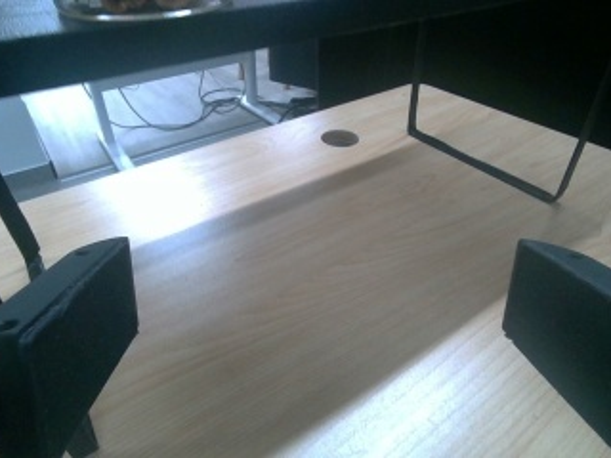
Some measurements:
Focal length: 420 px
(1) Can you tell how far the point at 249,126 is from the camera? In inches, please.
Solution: 77.9 in
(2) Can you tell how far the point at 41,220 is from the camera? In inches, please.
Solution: 15.6 in
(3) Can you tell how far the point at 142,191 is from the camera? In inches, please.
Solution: 17.2 in
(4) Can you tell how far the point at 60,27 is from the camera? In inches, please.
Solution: 4.8 in
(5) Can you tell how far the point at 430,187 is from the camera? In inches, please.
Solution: 17.9 in
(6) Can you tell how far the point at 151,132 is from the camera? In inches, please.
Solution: 75.8 in
